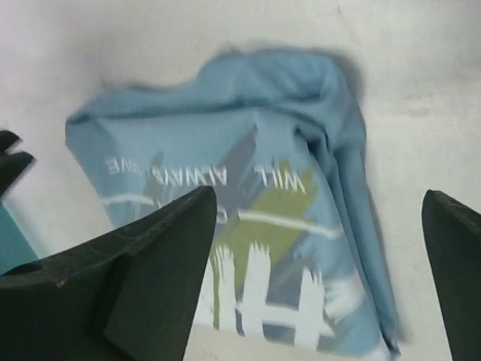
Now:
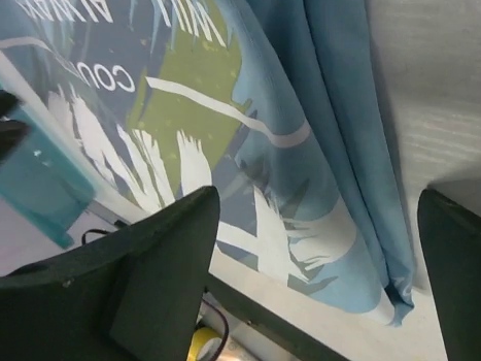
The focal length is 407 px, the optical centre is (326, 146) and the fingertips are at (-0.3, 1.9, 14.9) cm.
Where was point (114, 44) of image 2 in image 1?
[222, 197]
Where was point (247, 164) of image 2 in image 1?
[302, 256]
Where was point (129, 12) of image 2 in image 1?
[240, 180]
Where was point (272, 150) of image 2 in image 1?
[323, 243]
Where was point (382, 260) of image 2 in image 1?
[377, 317]
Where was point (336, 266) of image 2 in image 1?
[354, 316]
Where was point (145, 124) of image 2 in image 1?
[228, 243]
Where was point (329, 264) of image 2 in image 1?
[350, 315]
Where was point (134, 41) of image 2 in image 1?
[237, 194]
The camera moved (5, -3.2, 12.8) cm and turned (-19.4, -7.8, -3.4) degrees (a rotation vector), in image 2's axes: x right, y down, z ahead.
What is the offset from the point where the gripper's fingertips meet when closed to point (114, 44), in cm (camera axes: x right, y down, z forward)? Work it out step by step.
Match in image 1: (222, 197)
Lens distortion: small
Corrected for the turn = (222, 197) rotated by (19.4, 7.8, 3.4) degrees = (280, 53)
Parallax in x = 280 − 114 = 166 px
Pixels from centre = 280 − 326 = -46 px
Depth = (focal length × move right − pixels from centre × move ahead) / parallax = (407 × 5 − (-46) × 12.8) / 166 = (2035 − (-588.8)) / 166 = 2623.8 / 166 = 15.8 cm
Right of the camera = (x − centre x) × depth / focal length = (114 − 326) × 15.8 / 407 = -8.2 cm
Down from the camera = (y − centre y) × depth / focal length = (44 − 146) × 15.8 / 407 = -4.0 cm
Offset = (right, down, depth) − fingertips = (-8.2, -4.0, 15.8) − (-0.3, 1.9, 14.9) = (-7.9, -5.9, 0.9) cm
Between the fingers? no
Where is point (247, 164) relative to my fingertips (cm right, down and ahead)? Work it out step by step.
Match in image 1: (302, 256)
Lens distortion: small
Corrected for the turn = (302, 256) rotated by (19.4, 7.8, 3.4) degrees = (356, 116)
Parallax in x = 356 − 247 = 109 px
Pixels from centre = 356 − 326 = 30 px
Depth = (focal length × move right − pixels from centre × move ahead) / parallax = (407 × 5 − 30 × 12.8) / 109 = (2035 − 384) / 109 = 1651 / 109 = 15.1 cm
Right of the camera = (x − centre x) × depth / focal length = (247 − 326) × 15.1 / 407 = -2.9 cm
Down from the camera = (y − centre y) × depth / focal length = (164 − 146) × 15.1 / 407 = 0.7 cm
Offset = (right, down, depth) − fingertips = (-2.9, 0.7, 15.1) − (-0.3, 1.9, 14.9) = (-2.6, -1.2, 0.2) cm
Between the fingers? maybe
